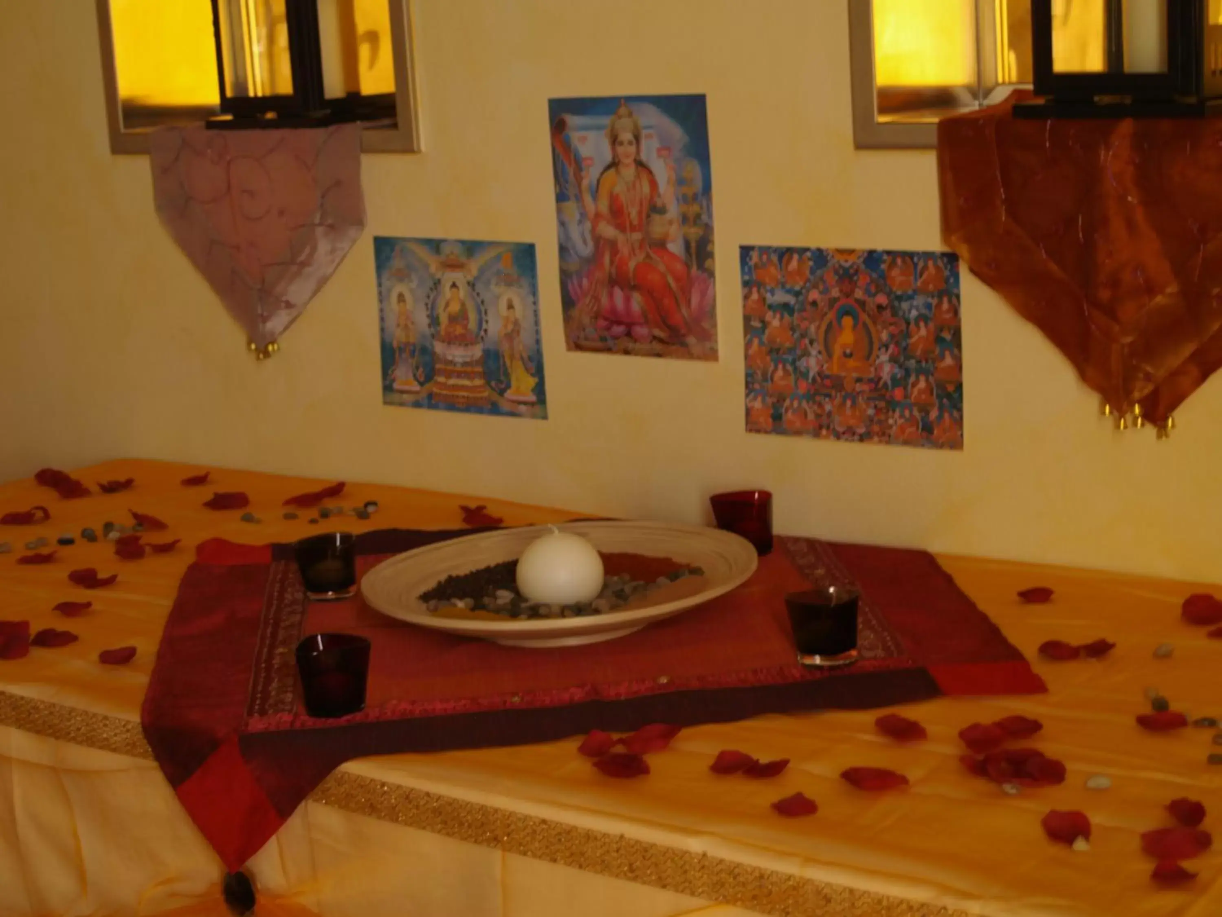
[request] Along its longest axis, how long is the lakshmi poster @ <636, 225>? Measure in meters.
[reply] ~0.28 meters
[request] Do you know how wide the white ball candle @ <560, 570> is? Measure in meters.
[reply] ~0.08 meters
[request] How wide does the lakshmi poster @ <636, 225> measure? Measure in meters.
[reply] ~0.17 meters
